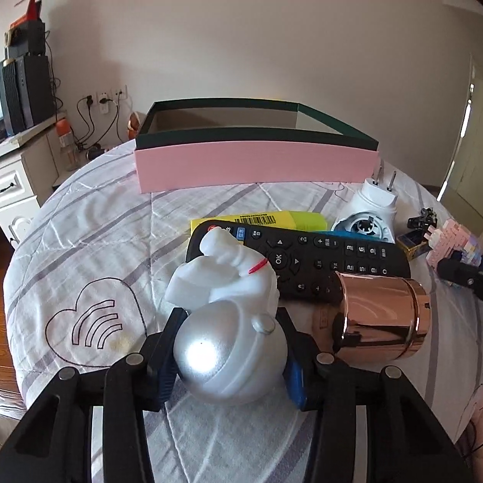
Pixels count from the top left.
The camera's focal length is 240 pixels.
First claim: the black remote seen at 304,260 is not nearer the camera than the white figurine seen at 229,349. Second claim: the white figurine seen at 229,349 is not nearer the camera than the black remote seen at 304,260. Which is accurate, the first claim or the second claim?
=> the first claim
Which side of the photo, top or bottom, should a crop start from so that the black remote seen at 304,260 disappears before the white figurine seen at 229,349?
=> top
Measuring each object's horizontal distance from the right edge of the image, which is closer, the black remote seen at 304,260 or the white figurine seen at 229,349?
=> the black remote
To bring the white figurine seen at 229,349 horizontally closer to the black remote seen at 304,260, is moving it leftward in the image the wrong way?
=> yes
